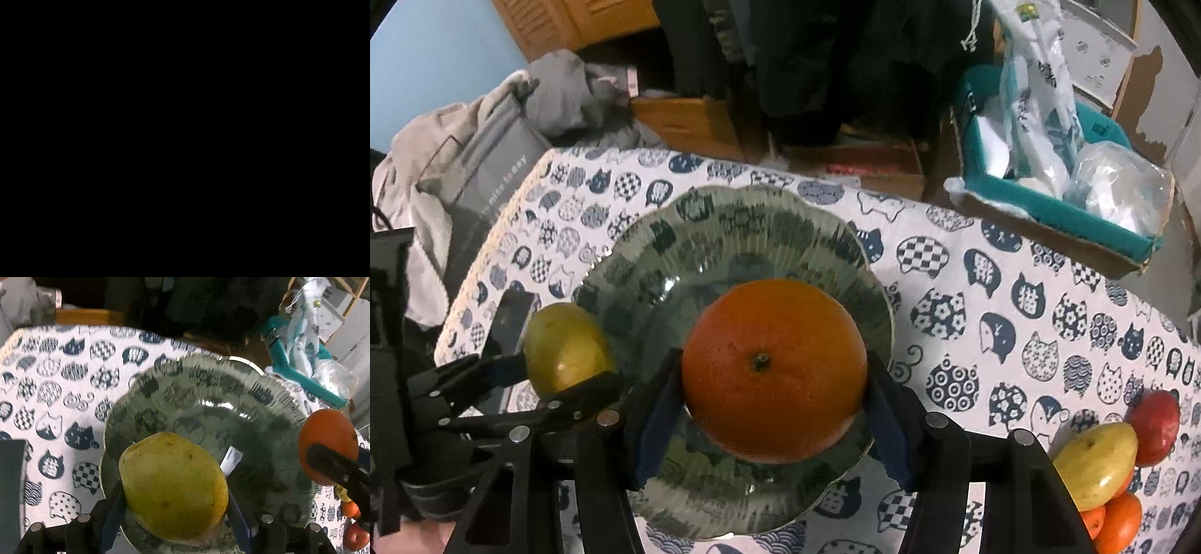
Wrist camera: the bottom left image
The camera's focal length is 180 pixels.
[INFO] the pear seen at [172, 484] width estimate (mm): 55
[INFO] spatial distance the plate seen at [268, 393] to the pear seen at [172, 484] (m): 0.246
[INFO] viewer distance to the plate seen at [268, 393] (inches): 9.9
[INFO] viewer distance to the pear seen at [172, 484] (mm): 80
